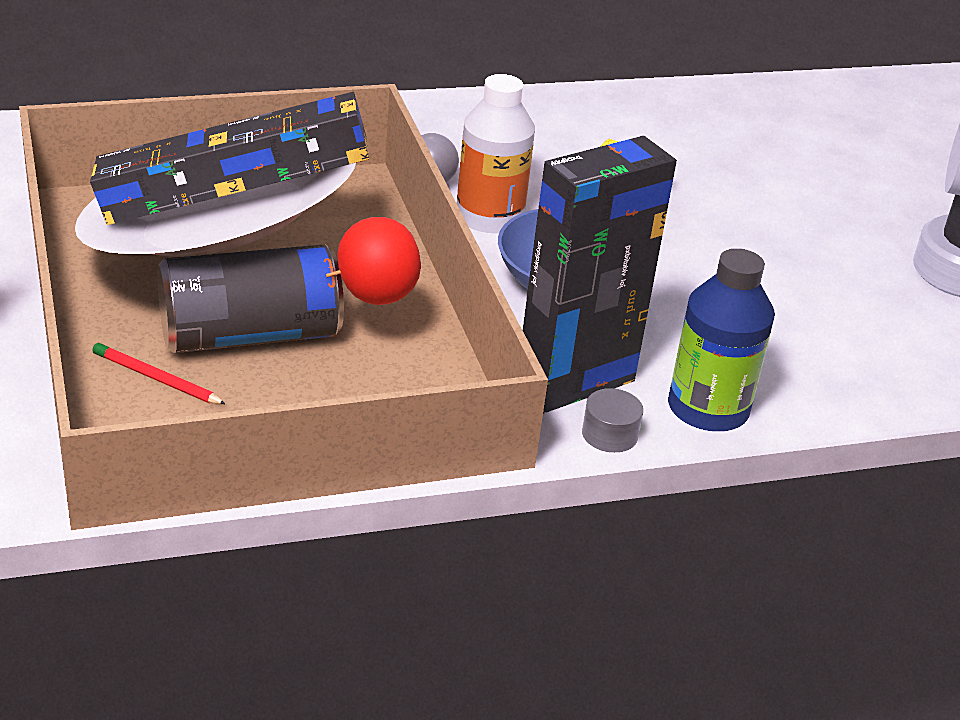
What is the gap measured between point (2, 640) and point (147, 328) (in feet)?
2.484

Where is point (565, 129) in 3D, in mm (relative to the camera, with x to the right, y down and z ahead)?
(78, -209, 1390)

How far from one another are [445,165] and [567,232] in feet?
1.016

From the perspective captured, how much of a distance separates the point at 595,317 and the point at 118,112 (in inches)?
17.15

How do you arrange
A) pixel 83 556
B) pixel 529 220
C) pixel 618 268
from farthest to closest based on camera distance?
pixel 529 220 > pixel 618 268 > pixel 83 556

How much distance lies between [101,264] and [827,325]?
0.555 meters

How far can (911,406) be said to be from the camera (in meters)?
1.108

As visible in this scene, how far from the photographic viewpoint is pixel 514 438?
99.7 centimetres

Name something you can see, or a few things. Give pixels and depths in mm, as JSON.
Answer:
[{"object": "box", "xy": [595, 265], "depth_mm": 1005}, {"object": "bottle", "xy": [723, 345], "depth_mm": 1021}]

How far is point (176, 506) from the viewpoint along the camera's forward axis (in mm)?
948

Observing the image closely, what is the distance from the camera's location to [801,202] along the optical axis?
1.324 meters

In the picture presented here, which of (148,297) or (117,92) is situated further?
(117,92)

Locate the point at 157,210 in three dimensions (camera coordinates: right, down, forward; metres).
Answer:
(-0.232, -0.107, 1.100)

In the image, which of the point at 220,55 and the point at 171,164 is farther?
the point at 220,55

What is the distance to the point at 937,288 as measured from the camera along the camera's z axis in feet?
4.046

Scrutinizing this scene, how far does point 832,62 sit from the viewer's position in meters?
3.069

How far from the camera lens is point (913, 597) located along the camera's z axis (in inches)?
74.36

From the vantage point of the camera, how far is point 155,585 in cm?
179.4
